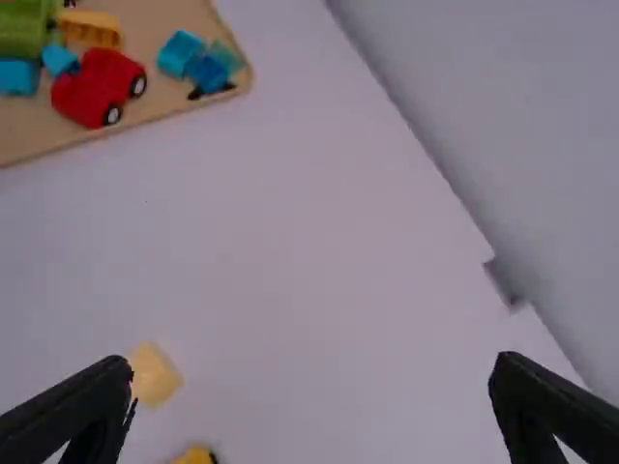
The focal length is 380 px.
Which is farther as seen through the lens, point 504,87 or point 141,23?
point 141,23

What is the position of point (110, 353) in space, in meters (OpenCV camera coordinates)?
(-0.176, 0.103, 0.331)

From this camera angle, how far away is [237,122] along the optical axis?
1.477 feet

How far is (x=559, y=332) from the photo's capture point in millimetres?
462

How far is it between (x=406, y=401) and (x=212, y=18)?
519 mm

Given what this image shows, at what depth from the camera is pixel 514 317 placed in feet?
1.460

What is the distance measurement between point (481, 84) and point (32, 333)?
51.5 cm

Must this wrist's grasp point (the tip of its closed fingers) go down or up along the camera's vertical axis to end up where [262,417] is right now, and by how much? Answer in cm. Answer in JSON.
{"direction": "down", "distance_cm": 12.8}

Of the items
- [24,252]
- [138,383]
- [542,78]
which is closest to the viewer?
[138,383]

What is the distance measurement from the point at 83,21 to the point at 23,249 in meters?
0.255

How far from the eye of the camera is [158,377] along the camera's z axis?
325 millimetres

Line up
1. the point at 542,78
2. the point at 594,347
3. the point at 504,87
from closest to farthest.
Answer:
the point at 542,78 < the point at 504,87 < the point at 594,347

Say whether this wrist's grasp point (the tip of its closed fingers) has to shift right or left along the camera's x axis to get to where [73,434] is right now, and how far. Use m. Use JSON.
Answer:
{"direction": "left", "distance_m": 0.047}

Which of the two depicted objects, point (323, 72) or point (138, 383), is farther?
point (323, 72)

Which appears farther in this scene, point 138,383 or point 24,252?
point 24,252

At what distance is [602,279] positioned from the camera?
40.0 centimetres

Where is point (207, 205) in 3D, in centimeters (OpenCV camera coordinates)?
(-10.9, -3.3, 40.3)

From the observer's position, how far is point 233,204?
41.0cm

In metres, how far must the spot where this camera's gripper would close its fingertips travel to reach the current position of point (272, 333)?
0.284

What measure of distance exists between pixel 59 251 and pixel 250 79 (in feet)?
0.944

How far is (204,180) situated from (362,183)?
18.4cm

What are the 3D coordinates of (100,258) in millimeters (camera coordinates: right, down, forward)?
(-200, 21, 357)

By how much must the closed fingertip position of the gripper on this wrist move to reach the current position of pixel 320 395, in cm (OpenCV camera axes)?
(0.9, 11.7, 26.5)

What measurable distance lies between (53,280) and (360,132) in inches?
14.77

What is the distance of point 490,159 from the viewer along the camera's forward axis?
1.503ft

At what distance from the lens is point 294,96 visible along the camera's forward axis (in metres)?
0.485

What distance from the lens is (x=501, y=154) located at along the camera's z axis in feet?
1.452
